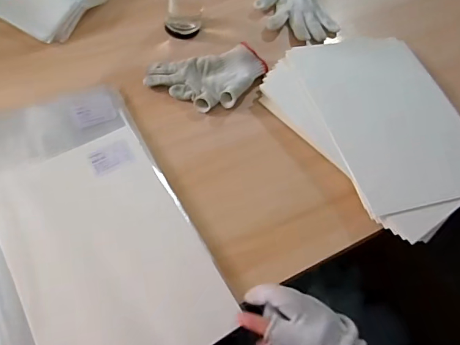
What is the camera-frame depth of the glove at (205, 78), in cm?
63.8
